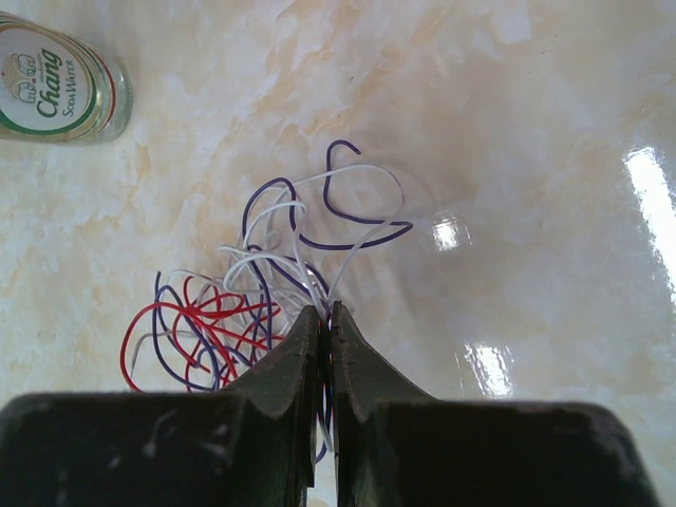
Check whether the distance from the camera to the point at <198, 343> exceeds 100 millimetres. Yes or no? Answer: Yes.
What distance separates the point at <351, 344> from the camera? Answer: It's roughly 106 millimetres from the lens.
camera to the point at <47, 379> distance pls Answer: The depth is 352 millimetres.
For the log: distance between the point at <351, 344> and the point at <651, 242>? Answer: Somewhere around 123 millimetres.
